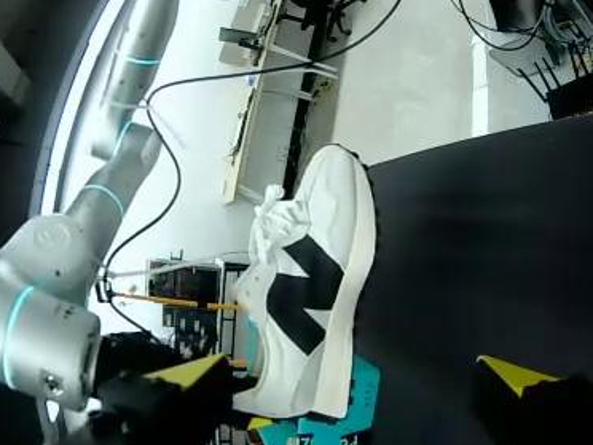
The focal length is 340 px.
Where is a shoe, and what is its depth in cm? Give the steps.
Location: (313, 240)
Edge pixels: (245, 271), (360, 292)
Size in pixels = √((360 − 245)² + (292 − 271)²) = 117 px
Real size ≈ 10.9 cm
Depth = focal length × real size ÷ size in pixels = 340 × 10.9 ÷ 117 = 31.7 cm
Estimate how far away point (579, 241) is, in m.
0.31
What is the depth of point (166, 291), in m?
2.56
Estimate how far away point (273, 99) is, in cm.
345.0
